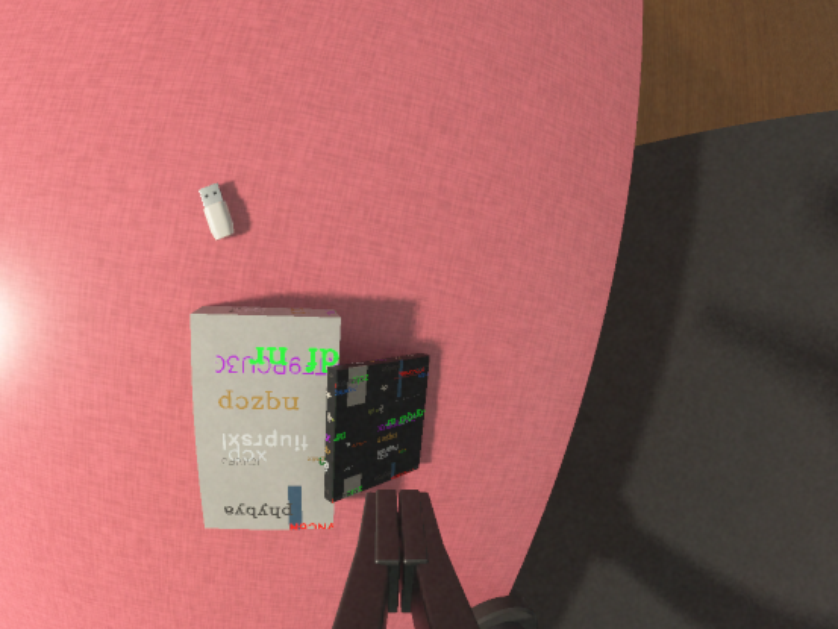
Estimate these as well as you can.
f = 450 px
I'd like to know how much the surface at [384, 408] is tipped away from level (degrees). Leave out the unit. 32
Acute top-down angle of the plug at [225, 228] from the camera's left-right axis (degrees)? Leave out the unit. 73
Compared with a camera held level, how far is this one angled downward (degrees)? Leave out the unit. 72
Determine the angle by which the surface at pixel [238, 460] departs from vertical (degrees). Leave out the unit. 90
